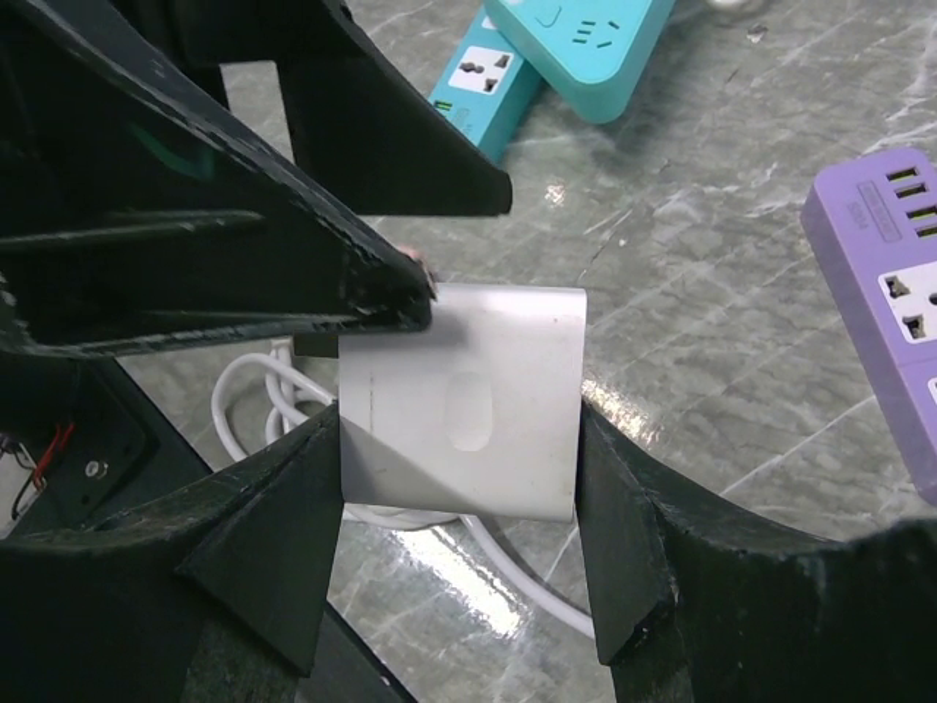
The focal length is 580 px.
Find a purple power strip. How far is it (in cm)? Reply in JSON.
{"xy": [870, 211], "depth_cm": 26.1}
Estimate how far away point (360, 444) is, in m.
0.13
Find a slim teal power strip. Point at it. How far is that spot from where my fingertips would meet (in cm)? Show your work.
Where the fingertips would meet: pixel (459, 419), depth ~ 14.9 cm
Slim teal power strip: pixel (486, 88), depth ~ 35.6 cm
Forward = object depth - fingertip depth = 35.6 - 14.9 = 20.7 cm
Right of the fingertips ~ 1.0 cm
Down from the fingertips ~ -18.0 cm
Straight-line distance = sqrt(forward**2 + right**2 + down**2) = sqrt(20.7**2 + 1.0**2 + (-18.0)**2) = 27.4 cm
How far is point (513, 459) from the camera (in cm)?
12.8
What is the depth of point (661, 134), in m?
0.34
